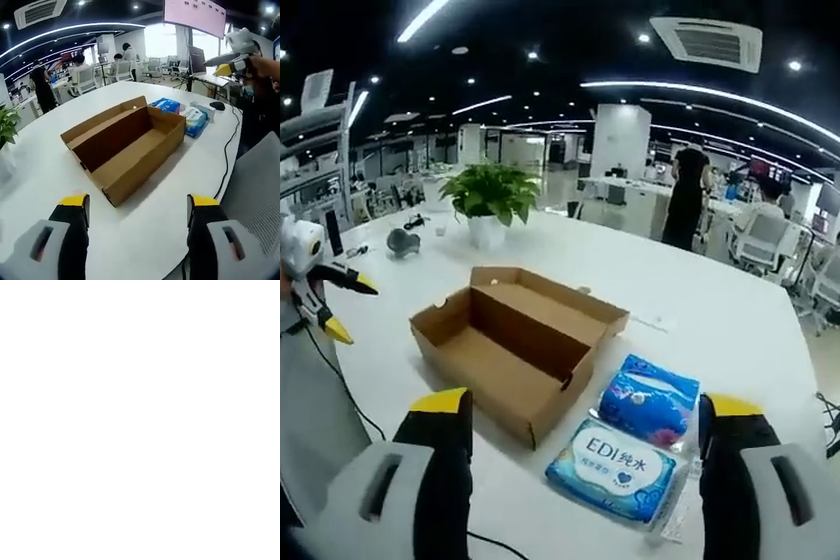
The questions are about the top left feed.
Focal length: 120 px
depth from camera for pixel (x=112, y=76)
Options: 232.2 inches | 488.7 inches | 110.3 inches
110.3 inches
Let me know the depth of pixel (x=217, y=182).
Options: 7.0 inches | 3.2 inches | 10.3 inches | 4.7 inches
10.3 inches
Distance of pixel (x=115, y=102) from the lens?
Options: 28.2 inches | 53.1 inches
28.2 inches
Which of pixel (x=98, y=50) and pixel (x=81, y=133) is at the front, depth-wise?
Options: pixel (x=98, y=50) | pixel (x=81, y=133)
pixel (x=81, y=133)
camera to pixel (x=139, y=149) distance pls
Options: 38.3 inches | 24.1 inches | 15.1 inches
15.1 inches
Can you tell how far pixel (x=216, y=152) is from the camera?
Options: 13.4 inches | 28.0 inches
13.4 inches
Calculate the distance from pixel (x=216, y=152) to pixel (x=112, y=76).
Options: 123.2 inches | 235.5 inches
123.2 inches
